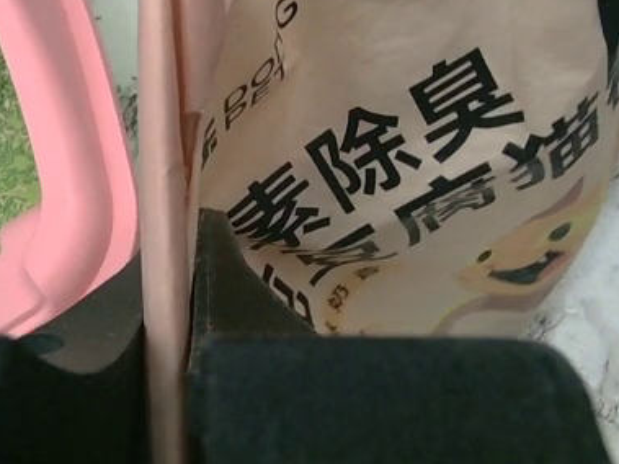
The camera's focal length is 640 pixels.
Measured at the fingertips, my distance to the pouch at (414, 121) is 6cm.
